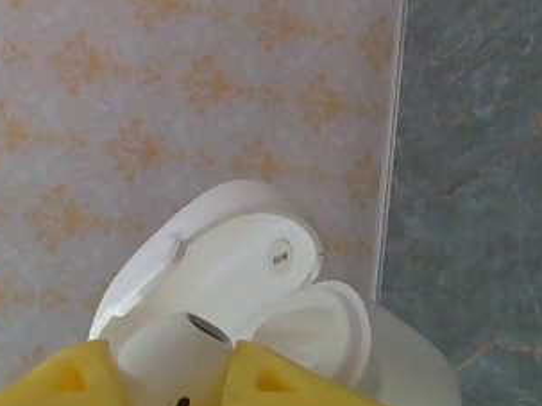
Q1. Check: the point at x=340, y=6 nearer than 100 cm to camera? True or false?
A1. true

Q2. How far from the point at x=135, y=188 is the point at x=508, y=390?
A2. 34.4 cm

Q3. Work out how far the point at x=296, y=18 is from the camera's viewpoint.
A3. 69.8 cm

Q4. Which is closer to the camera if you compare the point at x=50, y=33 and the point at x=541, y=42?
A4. the point at x=541, y=42

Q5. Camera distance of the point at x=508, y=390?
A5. 50.6 cm

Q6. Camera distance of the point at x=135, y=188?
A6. 64.6 cm

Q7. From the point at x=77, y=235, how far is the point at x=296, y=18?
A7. 30.3 cm

